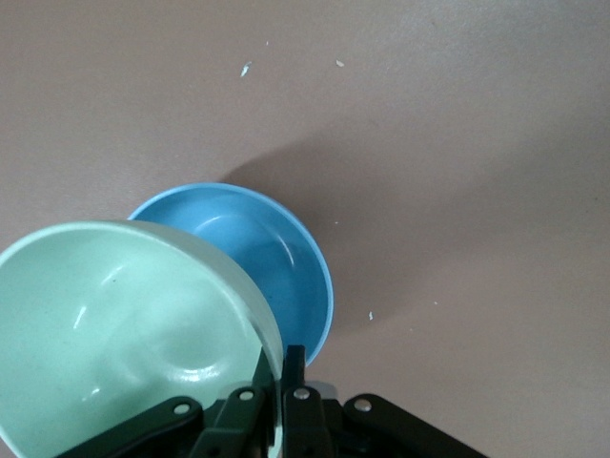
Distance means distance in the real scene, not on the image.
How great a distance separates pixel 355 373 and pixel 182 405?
190 mm

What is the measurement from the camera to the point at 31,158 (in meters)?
0.25

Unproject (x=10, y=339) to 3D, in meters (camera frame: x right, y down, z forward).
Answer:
(-0.121, 0.044, 0.149)

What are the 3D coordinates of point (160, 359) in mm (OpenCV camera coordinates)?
(-77, 67, 192)

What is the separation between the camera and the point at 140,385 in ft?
0.61

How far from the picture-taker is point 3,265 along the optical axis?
0.435 feet

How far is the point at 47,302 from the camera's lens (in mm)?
157

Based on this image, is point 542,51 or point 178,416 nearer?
point 178,416

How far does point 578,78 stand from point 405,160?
0.11 metres

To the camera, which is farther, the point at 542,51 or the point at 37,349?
the point at 542,51

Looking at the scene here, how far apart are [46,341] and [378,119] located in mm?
208

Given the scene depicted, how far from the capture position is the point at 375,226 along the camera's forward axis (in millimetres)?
245

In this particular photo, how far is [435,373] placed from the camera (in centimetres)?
27.0

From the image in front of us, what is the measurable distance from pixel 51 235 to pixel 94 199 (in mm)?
139

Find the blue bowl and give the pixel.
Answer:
(257, 258)

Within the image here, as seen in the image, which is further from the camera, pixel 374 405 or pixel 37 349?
pixel 37 349

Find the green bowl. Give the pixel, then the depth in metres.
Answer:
(124, 334), 0.186 metres

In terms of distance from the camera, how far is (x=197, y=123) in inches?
9.35

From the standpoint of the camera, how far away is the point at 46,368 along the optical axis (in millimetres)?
161
